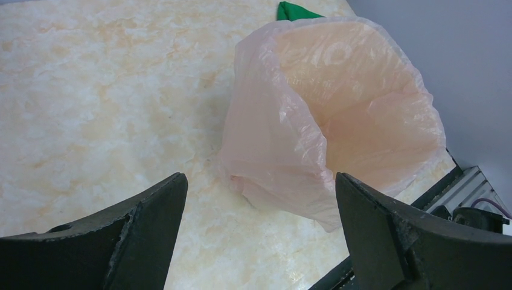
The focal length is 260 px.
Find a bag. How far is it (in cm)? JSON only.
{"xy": [333, 113], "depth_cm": 43.5}
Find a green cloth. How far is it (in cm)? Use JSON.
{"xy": [292, 12], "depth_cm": 67.6}
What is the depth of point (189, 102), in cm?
51.7
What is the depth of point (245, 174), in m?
0.324
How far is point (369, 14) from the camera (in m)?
0.842
